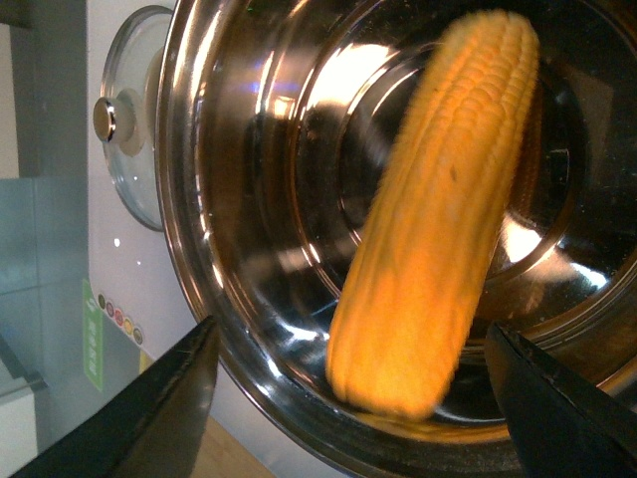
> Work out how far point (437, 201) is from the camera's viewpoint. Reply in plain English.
Maybe 5.7 inches.
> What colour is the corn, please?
Yellow-orange
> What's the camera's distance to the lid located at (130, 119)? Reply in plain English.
It's 16.1 inches away.
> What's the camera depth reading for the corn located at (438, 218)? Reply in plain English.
Approximately 5.6 inches.
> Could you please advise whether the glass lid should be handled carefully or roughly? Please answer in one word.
Carefully
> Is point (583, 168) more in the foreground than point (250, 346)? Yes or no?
Yes.
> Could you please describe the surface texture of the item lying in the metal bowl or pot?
It is covered in rows of small, bumpy kernels.
